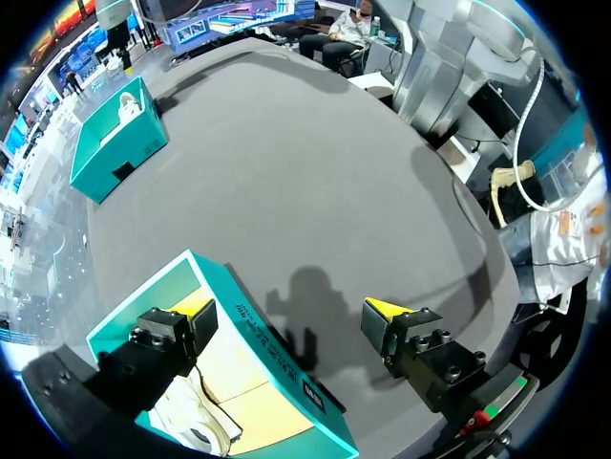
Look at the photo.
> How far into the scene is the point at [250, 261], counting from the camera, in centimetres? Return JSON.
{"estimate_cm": 35.4}
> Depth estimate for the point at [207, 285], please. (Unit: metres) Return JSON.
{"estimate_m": 0.207}
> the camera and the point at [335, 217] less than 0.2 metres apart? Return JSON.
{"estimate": false}
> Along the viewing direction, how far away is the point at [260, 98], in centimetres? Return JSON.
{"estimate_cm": 49.5}
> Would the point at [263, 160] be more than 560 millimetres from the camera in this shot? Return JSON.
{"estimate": false}
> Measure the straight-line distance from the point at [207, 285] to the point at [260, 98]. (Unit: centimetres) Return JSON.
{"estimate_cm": 52.9}
